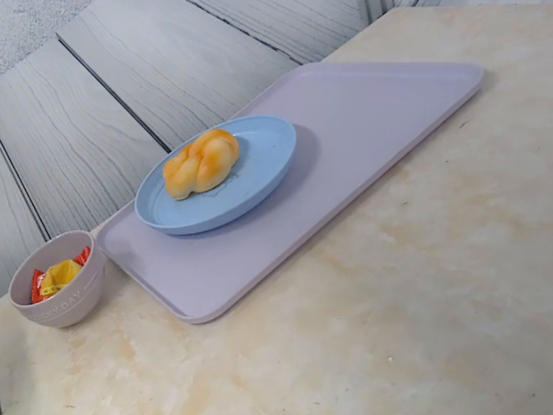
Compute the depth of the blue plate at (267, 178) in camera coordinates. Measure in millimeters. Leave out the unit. 527
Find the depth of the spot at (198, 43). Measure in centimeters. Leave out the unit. 74.5
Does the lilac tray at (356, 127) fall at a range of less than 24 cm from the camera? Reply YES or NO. NO
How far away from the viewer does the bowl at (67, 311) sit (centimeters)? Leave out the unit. 45.5
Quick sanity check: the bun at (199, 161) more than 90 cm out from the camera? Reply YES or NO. NO
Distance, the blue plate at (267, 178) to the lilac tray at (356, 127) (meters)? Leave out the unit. 0.111
